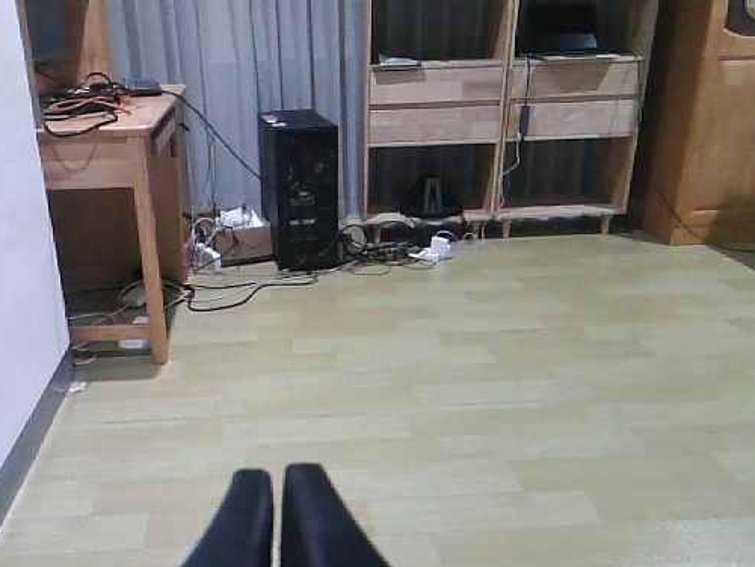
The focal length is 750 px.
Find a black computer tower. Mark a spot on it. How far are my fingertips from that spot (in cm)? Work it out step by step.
Where the fingertips would meet: pixel (277, 521), depth ≈ 12.0 cm
Black computer tower: pixel (299, 139), depth ≈ 286.5 cm
Forward = object depth - fingertip depth = 286.5 - 12.0 = 274.5 cm
Right of the fingertips ≈ 9.3 cm
Down from the fingertips ≈ -77.1 cm
Total distance = √(forward² + right² + down²) = √(274.5² + 9.3² + (-77.1)²) = 285.3 cm
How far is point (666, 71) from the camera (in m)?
3.160
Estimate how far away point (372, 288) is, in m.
2.881
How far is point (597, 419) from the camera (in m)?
1.938
